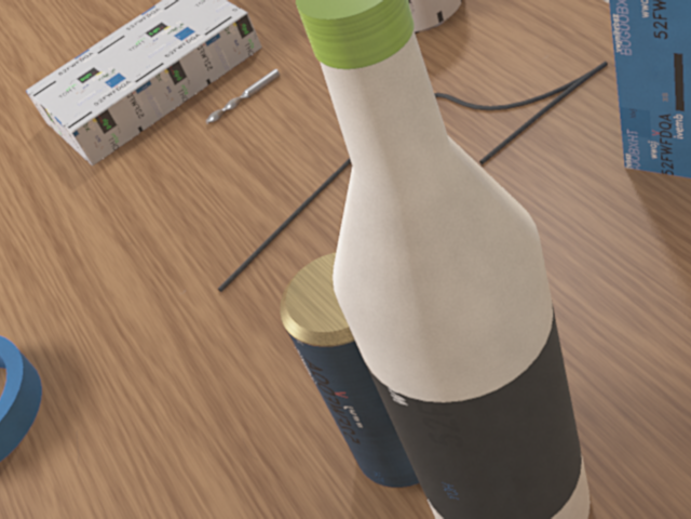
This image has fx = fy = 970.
How far are the box at (143, 72) and the spot at (342, 425) from each other? about 40.9 centimeters
distance from the spot at (240, 300) to the bottle at (444, 285)? about 32.6 centimeters
Check which of the bottle at (444, 285) and the box at (143, 72) is farther from the camera. the box
camera distance: the spot at (240, 300) less than the spot at (499, 408)? (yes/no) no
What depth would a depth sensor at the camera report for the spot at (687, 3)? about 49.4 centimeters
